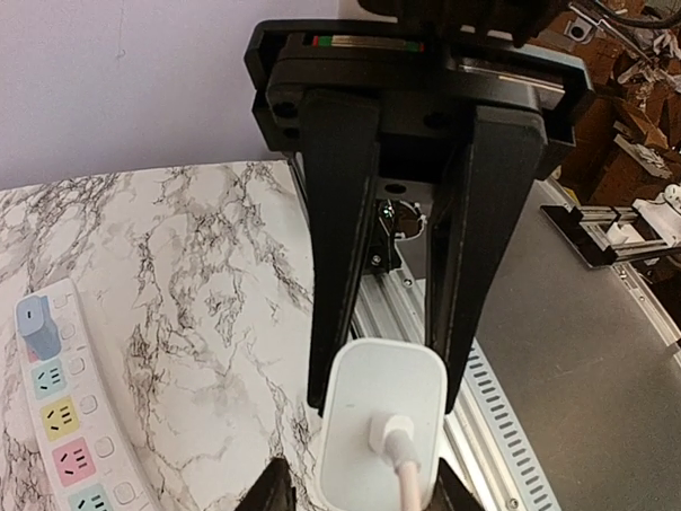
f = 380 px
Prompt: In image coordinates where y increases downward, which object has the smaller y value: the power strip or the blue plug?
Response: the blue plug

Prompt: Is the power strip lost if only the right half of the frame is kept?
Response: yes

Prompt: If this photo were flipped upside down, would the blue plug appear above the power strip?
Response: no

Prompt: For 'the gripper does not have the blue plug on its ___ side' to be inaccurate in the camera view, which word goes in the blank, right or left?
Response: left

